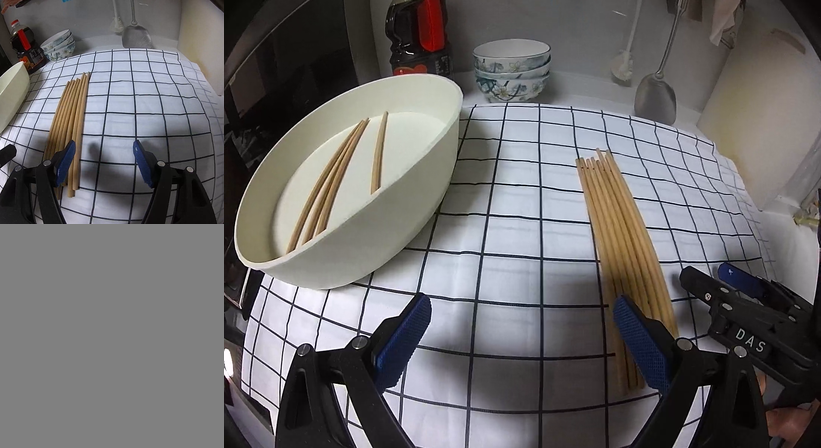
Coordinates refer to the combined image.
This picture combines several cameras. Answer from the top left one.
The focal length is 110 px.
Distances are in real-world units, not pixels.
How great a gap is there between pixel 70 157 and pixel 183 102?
199mm

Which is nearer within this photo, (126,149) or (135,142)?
(135,142)

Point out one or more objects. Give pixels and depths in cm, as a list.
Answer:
- spatula (136,38): 25.0 cm
- chopsticks (69,113): 17.2 cm
- bottle (26,51): 24.3 cm

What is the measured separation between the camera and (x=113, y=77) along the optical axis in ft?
0.72

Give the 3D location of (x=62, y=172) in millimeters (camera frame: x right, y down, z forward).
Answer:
(-39, 48, 68)

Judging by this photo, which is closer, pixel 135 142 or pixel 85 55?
pixel 135 142

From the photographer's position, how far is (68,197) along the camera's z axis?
0.315 feet

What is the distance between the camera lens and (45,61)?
339 millimetres

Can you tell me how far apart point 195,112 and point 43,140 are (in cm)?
27.3

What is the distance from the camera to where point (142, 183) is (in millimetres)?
105

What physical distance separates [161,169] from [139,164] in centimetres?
2.7

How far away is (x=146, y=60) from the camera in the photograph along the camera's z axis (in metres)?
0.24

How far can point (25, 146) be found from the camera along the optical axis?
0.468 ft

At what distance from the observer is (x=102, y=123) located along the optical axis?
0.16m

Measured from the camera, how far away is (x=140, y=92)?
188 millimetres

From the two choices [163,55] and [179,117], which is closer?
[179,117]

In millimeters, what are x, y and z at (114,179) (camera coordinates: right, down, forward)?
(4, 83, 111)

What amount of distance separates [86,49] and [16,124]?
0.35m
